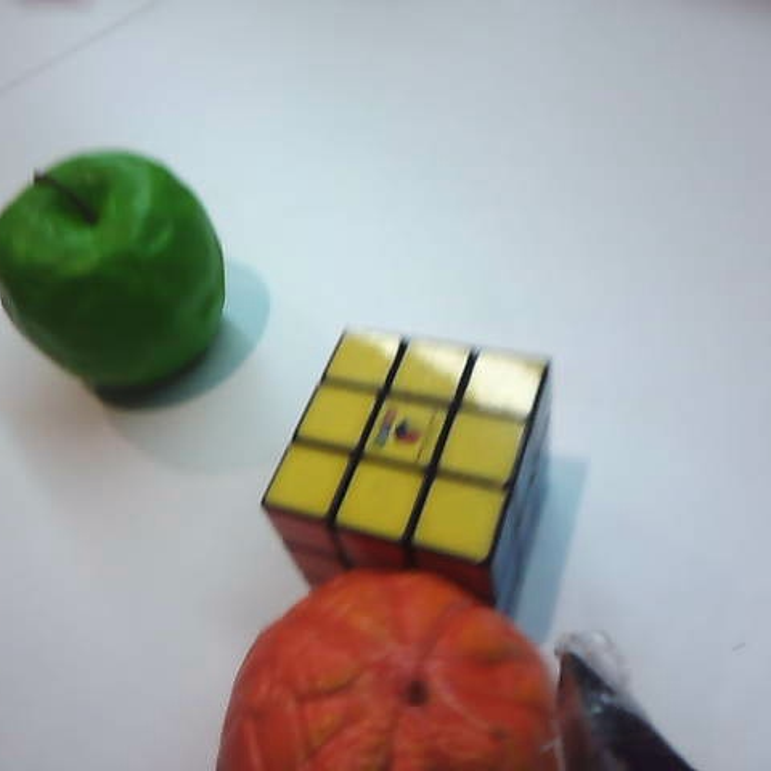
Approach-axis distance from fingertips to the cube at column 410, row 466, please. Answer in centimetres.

I'd say 7.5 cm.

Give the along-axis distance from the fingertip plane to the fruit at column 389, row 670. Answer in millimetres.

That'd be 26 mm.

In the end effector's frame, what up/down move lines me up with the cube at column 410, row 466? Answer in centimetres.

In the gripper frame, the vertical correction needed to align with the cube at column 410, row 466 is 2.6 cm down.

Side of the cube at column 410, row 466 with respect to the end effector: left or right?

The answer is right.

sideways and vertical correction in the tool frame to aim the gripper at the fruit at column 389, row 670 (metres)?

Shift 0.017 m to the right and 0.034 m down.

